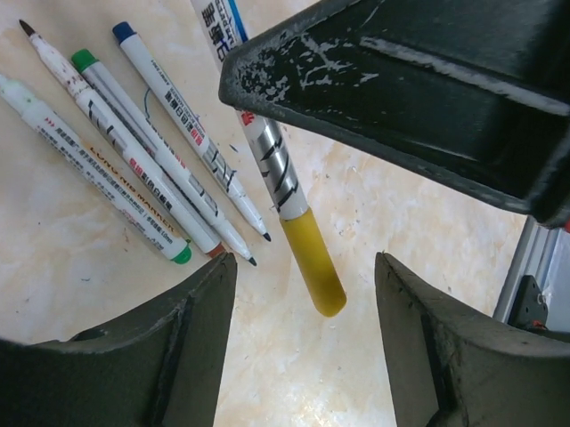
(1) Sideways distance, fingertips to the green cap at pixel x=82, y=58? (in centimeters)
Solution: 9.9 cm left to line up with the green cap at pixel x=82, y=58.
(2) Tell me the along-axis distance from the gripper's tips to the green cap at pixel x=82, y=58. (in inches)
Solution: Roughly 3.2 in ahead of the tips.
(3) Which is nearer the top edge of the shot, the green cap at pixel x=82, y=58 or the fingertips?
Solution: The green cap at pixel x=82, y=58 is nearer the top of the shot than the fingertips.
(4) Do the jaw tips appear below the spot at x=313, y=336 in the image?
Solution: No.
